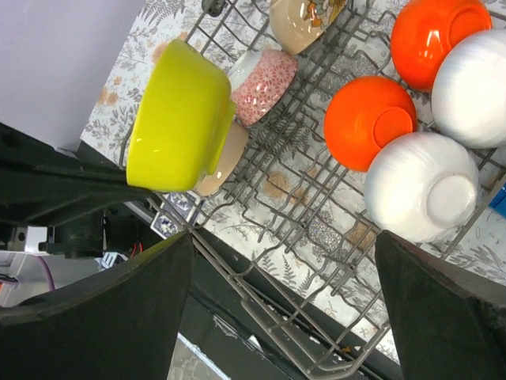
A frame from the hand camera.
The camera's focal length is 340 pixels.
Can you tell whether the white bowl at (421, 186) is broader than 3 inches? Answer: yes
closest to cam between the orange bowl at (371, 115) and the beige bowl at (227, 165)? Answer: orange bowl
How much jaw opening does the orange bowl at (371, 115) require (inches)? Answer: 4.0
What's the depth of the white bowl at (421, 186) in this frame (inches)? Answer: 12.3
